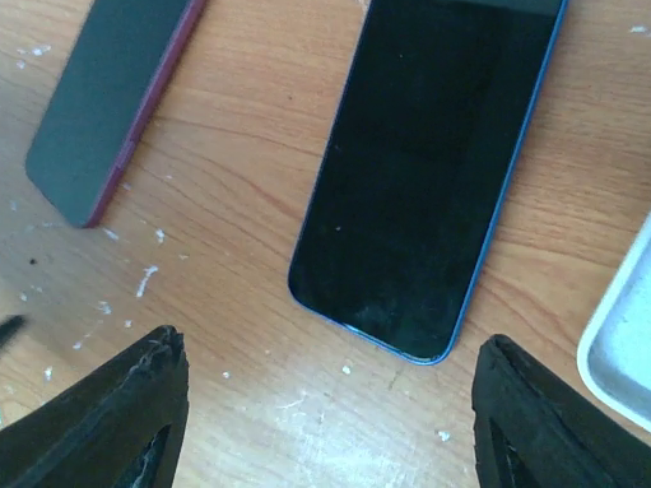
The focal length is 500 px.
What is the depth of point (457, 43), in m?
0.181
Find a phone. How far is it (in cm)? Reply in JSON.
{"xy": [461, 23], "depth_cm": 18.1}
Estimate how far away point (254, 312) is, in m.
0.217
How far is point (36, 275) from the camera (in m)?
0.287
